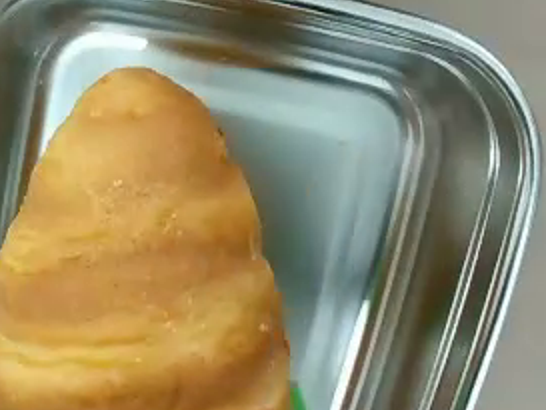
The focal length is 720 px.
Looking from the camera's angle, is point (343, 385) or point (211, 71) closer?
point (211, 71)

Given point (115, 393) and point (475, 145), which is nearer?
point (115, 393)

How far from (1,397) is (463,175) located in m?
0.114

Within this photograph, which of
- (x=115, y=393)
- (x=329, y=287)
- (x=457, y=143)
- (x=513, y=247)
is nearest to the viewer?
(x=115, y=393)

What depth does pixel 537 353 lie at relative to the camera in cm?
21.3

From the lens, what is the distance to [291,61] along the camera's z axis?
18.3 cm

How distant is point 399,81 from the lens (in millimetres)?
180

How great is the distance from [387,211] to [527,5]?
0.068 metres

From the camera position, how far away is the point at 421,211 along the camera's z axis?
0.189m

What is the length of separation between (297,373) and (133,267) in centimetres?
11.2

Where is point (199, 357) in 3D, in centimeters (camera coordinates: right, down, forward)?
(-1.1, 2.2, 10.5)

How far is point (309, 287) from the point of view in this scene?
0.651ft

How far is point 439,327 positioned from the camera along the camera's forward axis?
0.170m

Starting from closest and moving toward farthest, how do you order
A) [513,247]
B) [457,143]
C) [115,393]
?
[115,393] → [513,247] → [457,143]

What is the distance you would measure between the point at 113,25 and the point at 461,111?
0.089 metres

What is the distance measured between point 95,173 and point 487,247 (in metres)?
0.091

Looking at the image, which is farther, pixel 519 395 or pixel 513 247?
pixel 519 395

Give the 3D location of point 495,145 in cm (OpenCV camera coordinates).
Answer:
(4.8, -1.2, 15.2)

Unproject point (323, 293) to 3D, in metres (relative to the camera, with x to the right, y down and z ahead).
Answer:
(0.014, 0.024, 0.199)

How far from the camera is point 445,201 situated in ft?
0.583

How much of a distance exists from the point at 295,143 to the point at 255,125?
0.011m

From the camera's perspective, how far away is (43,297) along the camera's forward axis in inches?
4.08

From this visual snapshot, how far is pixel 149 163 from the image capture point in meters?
0.102
